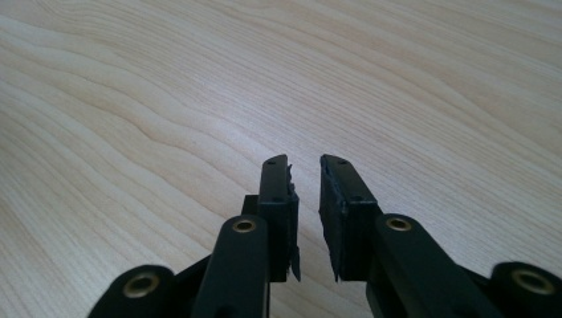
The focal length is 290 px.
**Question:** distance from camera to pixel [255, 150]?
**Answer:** 15.0 centimetres.

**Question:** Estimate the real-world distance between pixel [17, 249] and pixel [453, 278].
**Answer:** 17.0 centimetres.

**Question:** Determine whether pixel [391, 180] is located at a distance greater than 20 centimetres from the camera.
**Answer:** Nope.

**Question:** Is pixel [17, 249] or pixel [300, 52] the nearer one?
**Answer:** Pixel [17, 249].

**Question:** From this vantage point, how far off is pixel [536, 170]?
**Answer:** 13.9 centimetres.

